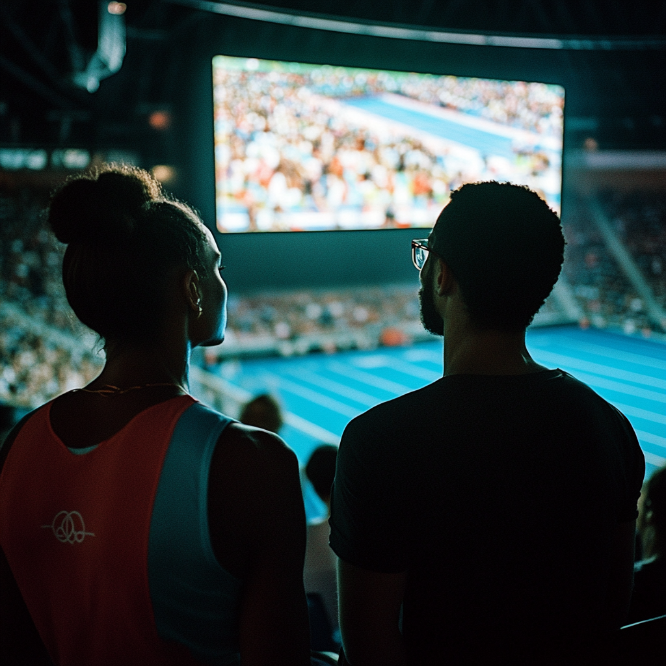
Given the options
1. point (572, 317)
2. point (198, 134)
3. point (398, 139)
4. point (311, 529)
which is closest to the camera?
point (311, 529)

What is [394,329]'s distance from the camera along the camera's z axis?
43.1 ft

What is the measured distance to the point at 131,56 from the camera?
34.3ft

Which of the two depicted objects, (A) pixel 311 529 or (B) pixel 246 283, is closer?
(A) pixel 311 529

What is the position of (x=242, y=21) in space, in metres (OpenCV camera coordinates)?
(-1.02, -3.54, 7.83)

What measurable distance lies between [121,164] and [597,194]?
15.7m

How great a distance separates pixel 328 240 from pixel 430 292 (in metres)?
7.06

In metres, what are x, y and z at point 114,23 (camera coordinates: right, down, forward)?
(-1.35, -1.92, 4.28)

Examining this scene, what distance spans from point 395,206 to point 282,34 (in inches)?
161

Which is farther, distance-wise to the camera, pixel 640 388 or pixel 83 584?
pixel 640 388

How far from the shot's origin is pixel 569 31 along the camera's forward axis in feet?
26.9

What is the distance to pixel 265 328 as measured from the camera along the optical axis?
13.2 m

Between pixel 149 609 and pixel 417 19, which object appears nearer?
pixel 149 609

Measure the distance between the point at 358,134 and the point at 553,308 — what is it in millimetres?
8945

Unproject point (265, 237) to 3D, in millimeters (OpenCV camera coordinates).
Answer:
(-770, -1087, 7816)

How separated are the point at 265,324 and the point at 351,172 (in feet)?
20.7

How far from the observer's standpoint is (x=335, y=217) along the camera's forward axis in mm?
7094

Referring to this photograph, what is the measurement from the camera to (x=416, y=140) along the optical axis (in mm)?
7270

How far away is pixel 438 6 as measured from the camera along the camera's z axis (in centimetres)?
752

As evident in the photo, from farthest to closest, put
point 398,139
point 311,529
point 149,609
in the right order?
point 398,139 > point 311,529 > point 149,609

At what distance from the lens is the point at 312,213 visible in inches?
278

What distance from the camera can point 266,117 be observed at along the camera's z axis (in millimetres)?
6793

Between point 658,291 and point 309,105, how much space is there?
10392 millimetres
